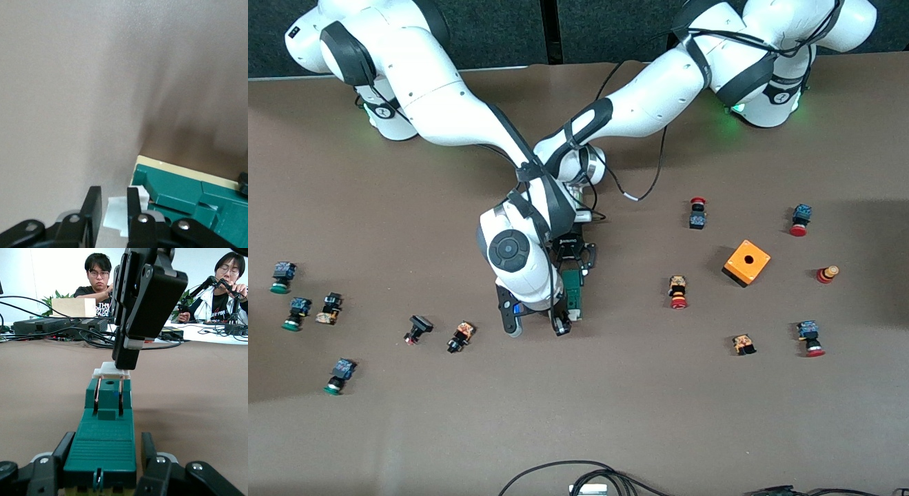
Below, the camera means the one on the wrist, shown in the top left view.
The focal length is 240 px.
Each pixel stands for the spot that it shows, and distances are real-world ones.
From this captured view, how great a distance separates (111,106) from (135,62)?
1.61 inches

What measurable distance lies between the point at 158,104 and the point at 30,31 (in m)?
0.117

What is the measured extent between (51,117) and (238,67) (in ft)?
0.506

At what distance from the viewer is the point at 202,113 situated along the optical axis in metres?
0.186

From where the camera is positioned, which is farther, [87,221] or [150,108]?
[150,108]

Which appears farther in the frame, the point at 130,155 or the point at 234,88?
the point at 130,155

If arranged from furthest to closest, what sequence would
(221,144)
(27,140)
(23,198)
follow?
(23,198) > (27,140) > (221,144)

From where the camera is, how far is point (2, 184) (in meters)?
0.238

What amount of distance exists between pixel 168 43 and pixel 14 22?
0.400ft

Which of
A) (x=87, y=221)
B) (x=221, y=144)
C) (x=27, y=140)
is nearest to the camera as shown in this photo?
(x=87, y=221)

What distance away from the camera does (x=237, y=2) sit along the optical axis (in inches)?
6.28

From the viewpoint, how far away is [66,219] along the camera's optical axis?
0.121 m

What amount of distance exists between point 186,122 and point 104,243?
14.7cm

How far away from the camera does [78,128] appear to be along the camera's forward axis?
0.207 metres

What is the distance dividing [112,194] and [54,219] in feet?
0.220

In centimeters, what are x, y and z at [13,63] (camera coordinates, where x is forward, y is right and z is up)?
(19.9, -9.2, 5.0)

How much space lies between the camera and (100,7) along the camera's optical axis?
0.175m

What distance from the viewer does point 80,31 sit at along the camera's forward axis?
0.182 m

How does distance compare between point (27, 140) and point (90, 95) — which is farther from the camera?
point (27, 140)

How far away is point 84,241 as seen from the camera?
11.8 cm

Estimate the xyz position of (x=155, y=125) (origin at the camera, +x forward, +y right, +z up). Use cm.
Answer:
(19.5, 2.5, -0.1)

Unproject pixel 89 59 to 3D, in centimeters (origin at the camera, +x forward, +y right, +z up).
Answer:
(18.8, -2.7, 5.1)

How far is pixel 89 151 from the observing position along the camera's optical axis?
0.212m
